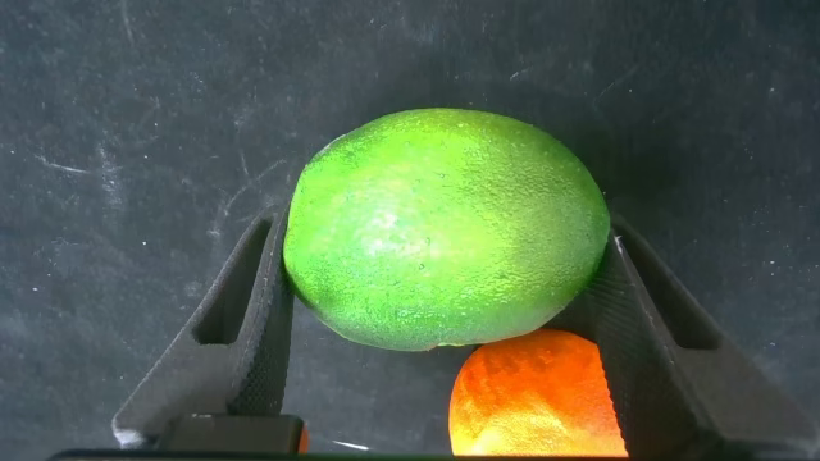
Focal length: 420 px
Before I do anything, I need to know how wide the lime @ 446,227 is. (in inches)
About 2.1 in

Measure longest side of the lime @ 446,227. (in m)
About 0.077 m

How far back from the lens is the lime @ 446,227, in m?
About 0.084 m

